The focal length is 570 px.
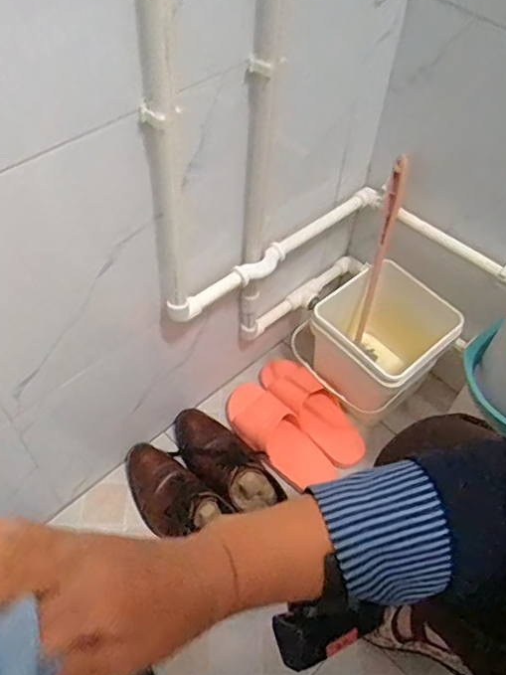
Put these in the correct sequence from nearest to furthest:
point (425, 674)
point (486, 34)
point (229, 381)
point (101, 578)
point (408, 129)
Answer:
point (101, 578)
point (486, 34)
point (425, 674)
point (408, 129)
point (229, 381)

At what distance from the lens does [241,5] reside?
0.566m

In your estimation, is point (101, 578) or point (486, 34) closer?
point (101, 578)

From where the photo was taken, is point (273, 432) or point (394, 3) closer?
point (394, 3)

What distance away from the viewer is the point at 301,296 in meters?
1.006

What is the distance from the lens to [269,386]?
1044 millimetres

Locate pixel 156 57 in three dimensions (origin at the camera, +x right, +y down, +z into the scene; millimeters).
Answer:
(-84, -245, 514)

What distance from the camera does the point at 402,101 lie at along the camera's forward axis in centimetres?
89.0

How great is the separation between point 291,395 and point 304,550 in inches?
27.84

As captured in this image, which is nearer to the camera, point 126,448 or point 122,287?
point 122,287

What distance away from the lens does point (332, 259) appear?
109.4cm

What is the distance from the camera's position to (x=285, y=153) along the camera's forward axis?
3.323ft

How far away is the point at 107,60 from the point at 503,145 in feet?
2.000

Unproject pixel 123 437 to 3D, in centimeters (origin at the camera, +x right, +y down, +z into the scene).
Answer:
(-21.7, 16.9, 94.7)

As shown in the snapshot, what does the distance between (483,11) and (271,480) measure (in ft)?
2.263

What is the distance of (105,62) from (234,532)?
16.78 inches

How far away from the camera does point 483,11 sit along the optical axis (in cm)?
70.9

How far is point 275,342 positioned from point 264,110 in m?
0.505

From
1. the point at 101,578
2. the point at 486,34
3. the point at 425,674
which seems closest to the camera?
the point at 101,578

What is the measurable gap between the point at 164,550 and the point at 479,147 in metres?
0.828

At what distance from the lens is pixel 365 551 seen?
324 mm

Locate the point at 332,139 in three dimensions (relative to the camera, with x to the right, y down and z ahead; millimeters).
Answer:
(125, -308, 900)

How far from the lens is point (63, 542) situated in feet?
0.890
